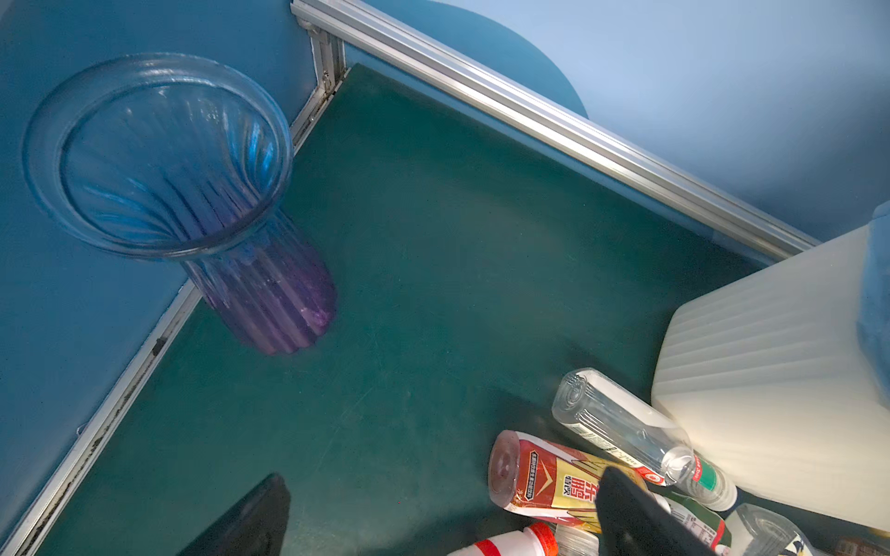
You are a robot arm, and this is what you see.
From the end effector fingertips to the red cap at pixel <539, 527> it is 0.275 meters.
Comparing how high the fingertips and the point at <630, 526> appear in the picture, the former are higher.
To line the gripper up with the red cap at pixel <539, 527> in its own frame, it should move 0.098 meters to the right and 0.231 meters down.
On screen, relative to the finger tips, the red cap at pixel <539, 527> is lower.
